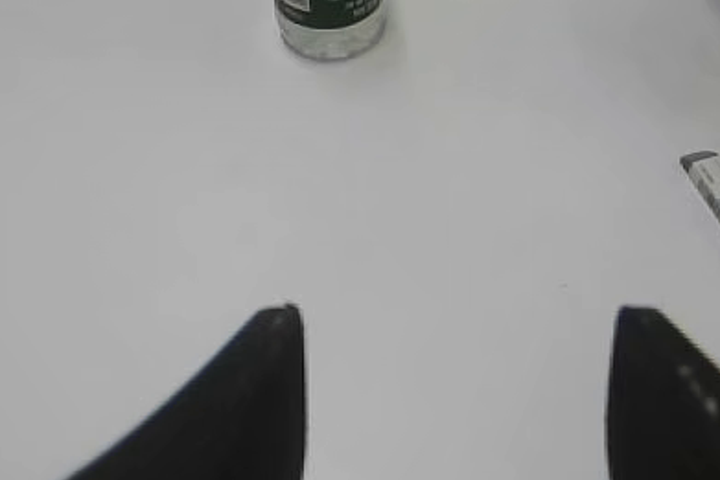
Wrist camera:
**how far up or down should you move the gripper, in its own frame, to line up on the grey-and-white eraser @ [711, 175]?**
10.2cm down.

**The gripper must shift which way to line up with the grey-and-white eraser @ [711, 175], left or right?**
Right.

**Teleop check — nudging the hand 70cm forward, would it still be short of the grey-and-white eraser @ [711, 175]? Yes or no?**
No.

